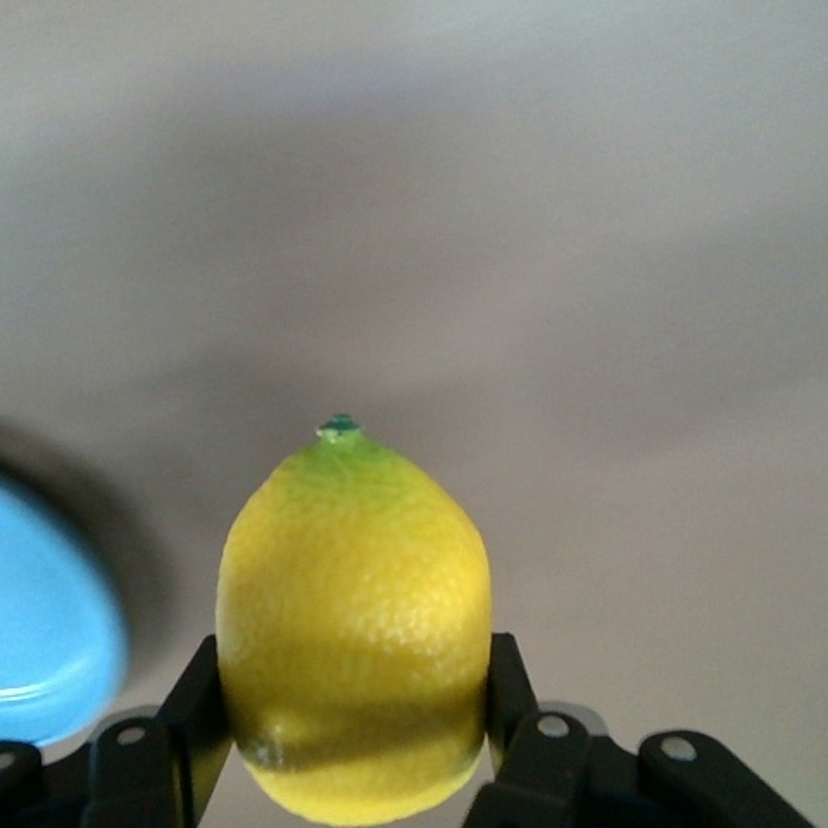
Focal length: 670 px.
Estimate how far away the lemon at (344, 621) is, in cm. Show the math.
True span ~ 5.9 cm
Edge pixels: (216, 621), (490, 621)
Span in pixels = 490 - 216 = 274 px
Depth = focal length * true span / span in pixels = 670 * 5.9 / 274 = 14.4 cm
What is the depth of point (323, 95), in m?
0.229
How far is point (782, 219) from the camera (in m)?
0.242
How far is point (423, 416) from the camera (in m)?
0.289
